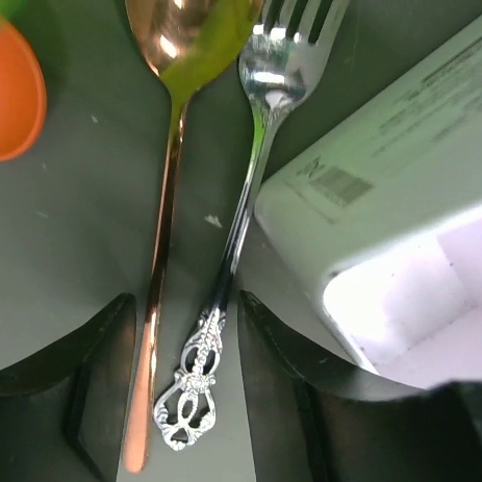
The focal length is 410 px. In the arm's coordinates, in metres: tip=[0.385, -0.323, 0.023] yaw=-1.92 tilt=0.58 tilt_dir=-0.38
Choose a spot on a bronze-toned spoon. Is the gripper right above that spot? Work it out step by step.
Bronze-toned spoon: at (189, 39)
Spot straight below the gripper: (184, 299)
Error right in the picture ≈ 0.002 m
Error up in the picture ≈ 0.086 m
Picture right, in the arm's axes = (cos(yaw), sin(yaw)) = (cos(-1.92), sin(-1.92)) = (-0.342, -0.940)
Picture up, in the arm's axes = (-sin(yaw), cos(yaw)) = (0.940, -0.342)
Move = error right * picture right + error up * picture up = 0.002 * (-0.342, -0.940) + 0.086 * (0.940, -0.342) = (0.080, -0.031) m
Target = tip + move = (0.385, -0.323) + (0.080, -0.031) = (0.465, -0.354) m
Distance to move = sqrt(0.080^2 + (-0.031)^2) = 0.086 m
Lined up (within 0.02 m)? 0.086 >= 0.02, so no
